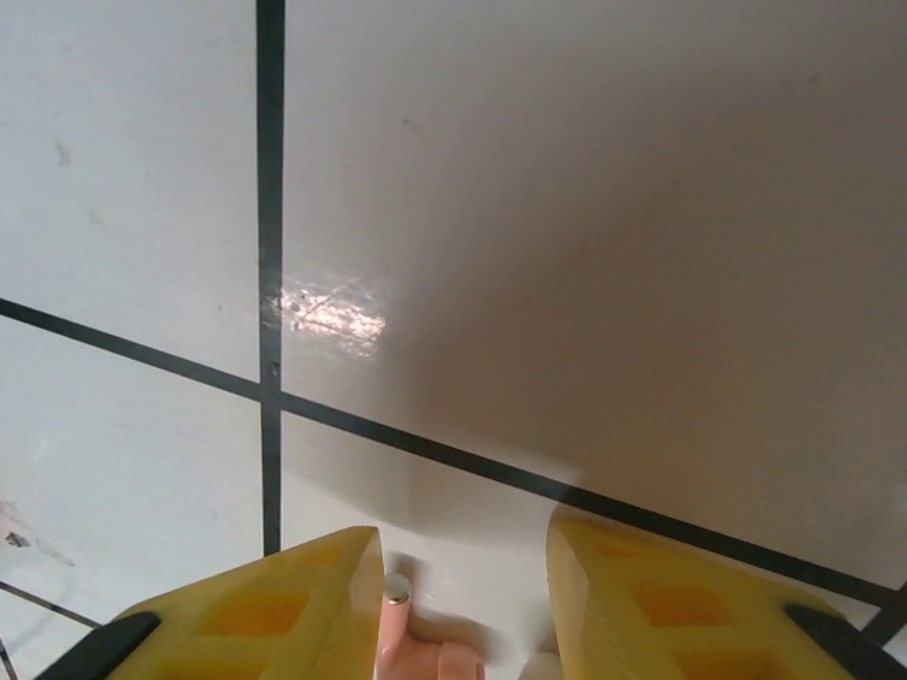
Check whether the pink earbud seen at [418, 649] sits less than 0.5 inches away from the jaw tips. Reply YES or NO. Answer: NO
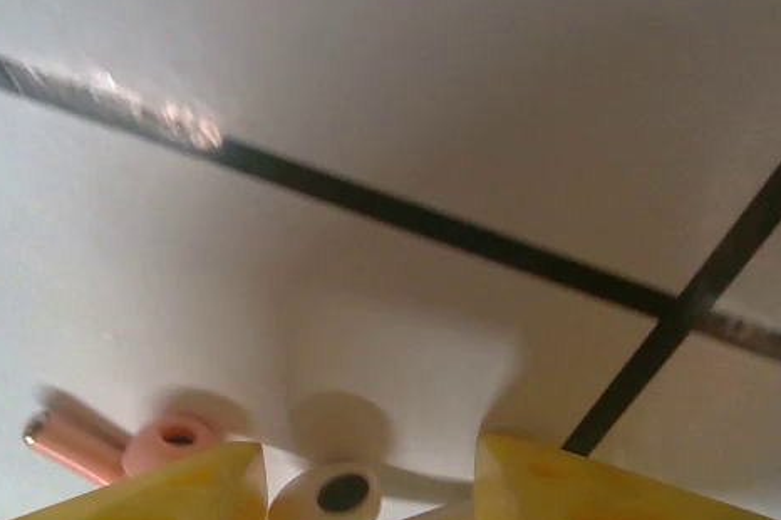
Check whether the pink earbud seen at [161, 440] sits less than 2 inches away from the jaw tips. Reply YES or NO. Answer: YES
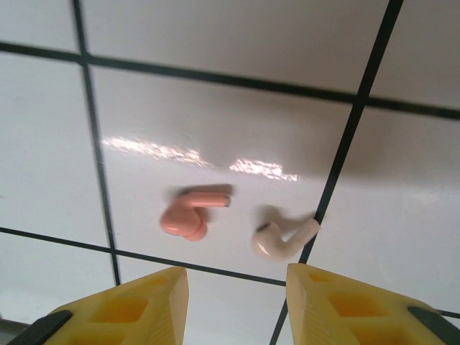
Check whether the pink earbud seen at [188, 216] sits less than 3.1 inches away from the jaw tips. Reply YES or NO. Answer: YES
